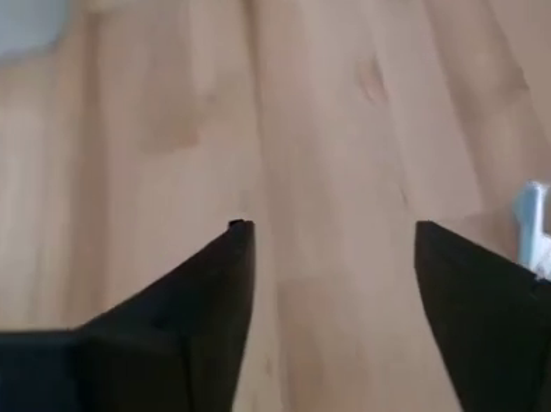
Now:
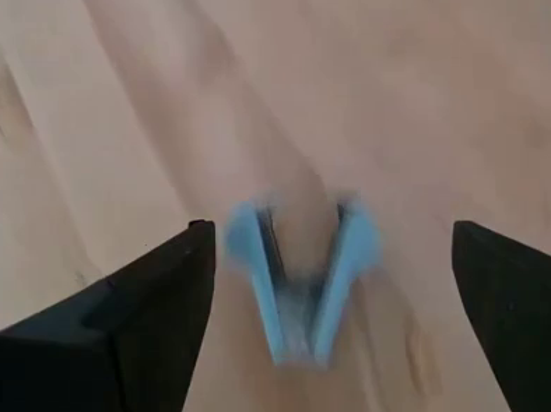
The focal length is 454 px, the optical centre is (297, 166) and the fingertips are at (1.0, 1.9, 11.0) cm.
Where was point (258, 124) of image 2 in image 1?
[534, 136]
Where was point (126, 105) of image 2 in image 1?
[449, 103]
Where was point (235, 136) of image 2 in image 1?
[519, 141]
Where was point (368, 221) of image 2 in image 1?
out of view
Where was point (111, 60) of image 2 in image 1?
[443, 71]
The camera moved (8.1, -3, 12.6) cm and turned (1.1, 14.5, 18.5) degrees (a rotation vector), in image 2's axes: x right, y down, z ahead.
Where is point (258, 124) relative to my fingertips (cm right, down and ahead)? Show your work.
In image 1: (534, 136)
Lens distortion: small
Corrected for the turn = (534, 136) rotated by (-1.1, -14.5, -18.5) degrees = (386, 97)
Disparity in x = 386 - 258 = 128 px
Pixels from centre = 386 - 297 = 89 px
Depth = (focal length * move right - pixels from centre * move ahead) / disparity = (454 * 8.1 - 89 * 12.6) / 128 = (3677.4 - 1121.4) / 128 = 2556 / 128 = 20.0 cm
Right of the camera = (x - centre x) * depth / focal length = (258 - 297) * 20.0 / 454 = -1.7 cm
Down from the camera = (y - centre y) * depth / focal length = (124 - 166) * 20.0 / 454 = -1.9 cm
Offset = (right, down, depth) - fingertips = (-1.7, -1.9, 20.0) - (1.0, 1.9, 11.0) = (-2.7, -3.8, 9.0) cm
Between the fingers? no
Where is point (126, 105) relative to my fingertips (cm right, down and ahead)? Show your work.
In image 1: (449, 103)
Lens distortion: small
Corrected for the turn = (449, 103) rotated by (-1.1, -14.5, -18.5) degrees = (306, 89)
Disparity in x = 306 - 126 = 180 px
Pixels from centre = 306 - 297 = 9 px
Depth = (focal length * move right - pixels from centre * move ahead) / disparity = (454 * 8.1 - 9 * 12.6) / 180 = (3677.4 - 113.4) / 180 = 3564 / 180 = 19.8 cm
Right of the camera = (x - centre x) * depth / focal length = (126 - 297) * 19.8 / 454 = -7.5 cm
Down from the camera = (y - centre y) * depth / focal length = (105 - 166) * 19.8 / 454 = -2.7 cm
Offset = (right, down, depth) - fingertips = (-7.5, -2.7, 19.8) - (1.0, 1.9, 11.0) = (-8.5, -4.6, 8.8) cm
Between the fingers? no
